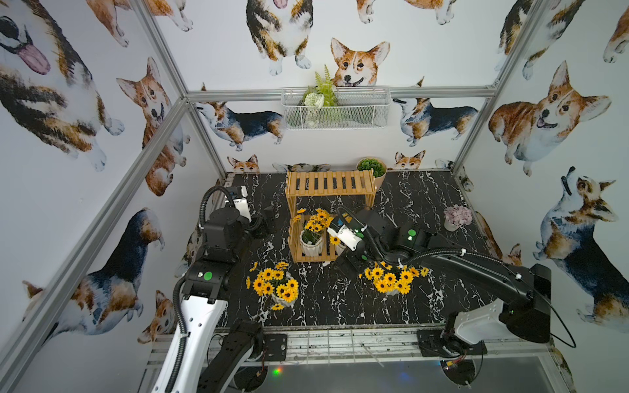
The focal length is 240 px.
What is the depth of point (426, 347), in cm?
74.7
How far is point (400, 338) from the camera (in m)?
0.774
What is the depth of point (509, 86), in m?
0.912
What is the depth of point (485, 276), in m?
0.440
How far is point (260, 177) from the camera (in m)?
1.234
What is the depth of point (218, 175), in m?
1.234
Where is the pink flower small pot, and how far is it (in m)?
(457, 216), 0.951 m
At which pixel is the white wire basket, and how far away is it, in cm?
(370, 107), 85.8 cm
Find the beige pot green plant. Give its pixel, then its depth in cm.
(379, 167), 111.3 cm
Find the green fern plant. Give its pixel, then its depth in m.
(323, 93), 0.835 m
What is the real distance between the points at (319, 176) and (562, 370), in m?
0.931
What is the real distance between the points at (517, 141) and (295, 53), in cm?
85.3
